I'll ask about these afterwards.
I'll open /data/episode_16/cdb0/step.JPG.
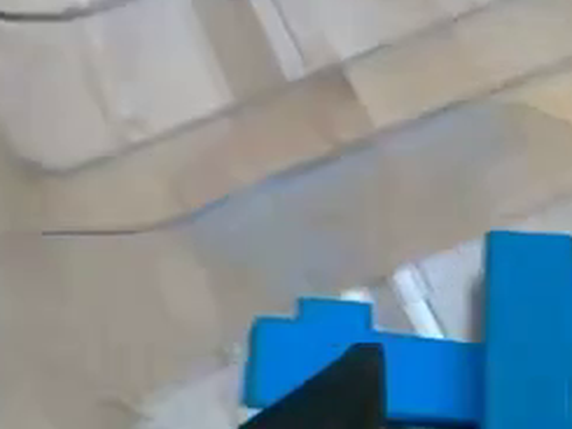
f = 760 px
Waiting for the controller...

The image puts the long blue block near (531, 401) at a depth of 214 millimeters.
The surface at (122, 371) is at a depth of 262 millimeters.
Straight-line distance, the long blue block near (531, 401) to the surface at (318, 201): 107 millimeters.
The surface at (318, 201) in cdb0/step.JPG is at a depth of 279 millimeters.
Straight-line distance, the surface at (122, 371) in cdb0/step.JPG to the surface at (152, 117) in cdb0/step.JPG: 96 millimeters.
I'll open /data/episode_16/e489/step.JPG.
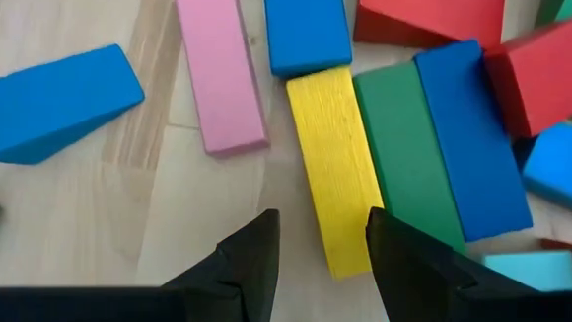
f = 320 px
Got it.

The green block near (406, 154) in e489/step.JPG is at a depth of 116 millimeters.
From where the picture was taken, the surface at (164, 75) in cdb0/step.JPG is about 305 millimeters away.
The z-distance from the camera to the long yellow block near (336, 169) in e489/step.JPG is 119 millimeters.
